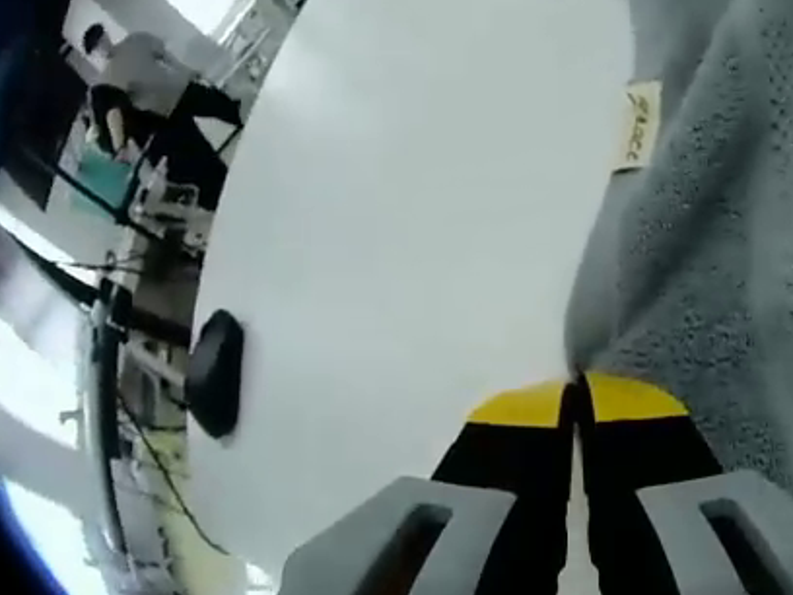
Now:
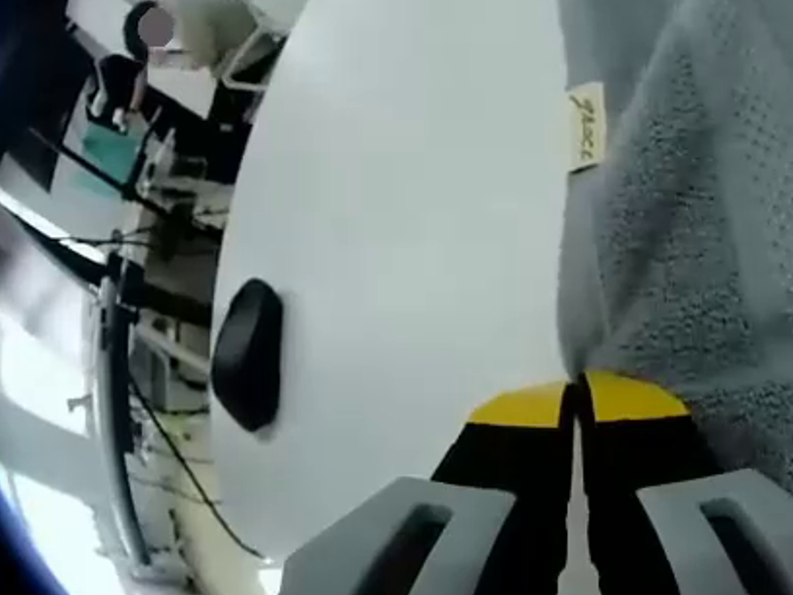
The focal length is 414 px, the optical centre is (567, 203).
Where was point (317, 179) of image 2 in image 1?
[274, 222]
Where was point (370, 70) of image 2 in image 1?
[320, 123]
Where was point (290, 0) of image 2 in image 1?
[277, 29]
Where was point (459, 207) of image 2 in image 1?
[368, 254]
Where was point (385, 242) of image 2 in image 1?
[317, 281]
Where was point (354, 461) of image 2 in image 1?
[291, 464]
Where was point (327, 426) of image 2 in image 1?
[273, 434]
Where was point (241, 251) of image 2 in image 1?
[218, 278]
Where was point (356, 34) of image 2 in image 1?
[314, 84]
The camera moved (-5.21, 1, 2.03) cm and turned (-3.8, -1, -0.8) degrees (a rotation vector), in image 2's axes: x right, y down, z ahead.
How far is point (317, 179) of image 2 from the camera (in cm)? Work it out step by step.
In image 1: (274, 222)
Lens distortion: too large to triangulate
Depth ≈ 24.8 cm
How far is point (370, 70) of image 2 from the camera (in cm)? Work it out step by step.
In image 1: (320, 123)
Lens distortion: too large to triangulate
Depth ≈ 27.6 cm
